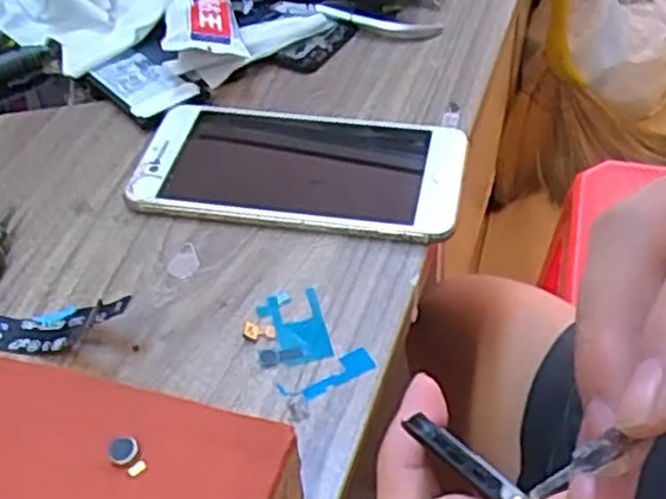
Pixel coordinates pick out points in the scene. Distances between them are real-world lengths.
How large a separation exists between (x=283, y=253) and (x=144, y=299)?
0.206ft

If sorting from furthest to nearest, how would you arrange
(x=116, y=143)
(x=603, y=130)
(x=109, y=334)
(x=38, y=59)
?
(x=603, y=130), (x=38, y=59), (x=116, y=143), (x=109, y=334)

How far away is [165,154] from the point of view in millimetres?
399

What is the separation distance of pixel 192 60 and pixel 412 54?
0.125m

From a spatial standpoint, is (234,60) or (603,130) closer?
(234,60)

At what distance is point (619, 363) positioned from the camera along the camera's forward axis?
0.173 m

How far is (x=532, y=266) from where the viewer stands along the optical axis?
151.8cm

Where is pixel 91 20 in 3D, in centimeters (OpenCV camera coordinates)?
(-14.3, -13.6, 48.9)

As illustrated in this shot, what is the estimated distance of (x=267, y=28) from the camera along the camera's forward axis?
46.9cm

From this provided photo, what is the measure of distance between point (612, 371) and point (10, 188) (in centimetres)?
31.9

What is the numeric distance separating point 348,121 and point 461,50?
98mm

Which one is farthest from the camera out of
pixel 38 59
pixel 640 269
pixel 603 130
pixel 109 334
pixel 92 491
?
pixel 603 130

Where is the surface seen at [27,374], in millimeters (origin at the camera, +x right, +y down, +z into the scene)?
(-102, 42, 272)

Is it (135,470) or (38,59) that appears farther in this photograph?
(38,59)

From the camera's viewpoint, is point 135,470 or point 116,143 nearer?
point 135,470

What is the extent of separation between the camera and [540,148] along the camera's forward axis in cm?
145.9

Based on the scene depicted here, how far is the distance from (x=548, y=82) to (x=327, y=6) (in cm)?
102.5

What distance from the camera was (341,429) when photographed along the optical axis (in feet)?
0.972

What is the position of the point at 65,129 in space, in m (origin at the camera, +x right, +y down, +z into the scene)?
(-0.142, -0.064, 0.438)

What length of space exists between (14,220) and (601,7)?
1.340 m

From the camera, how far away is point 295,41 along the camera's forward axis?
18.30 inches

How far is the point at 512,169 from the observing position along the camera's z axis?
1429mm

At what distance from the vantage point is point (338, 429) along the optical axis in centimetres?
29.6
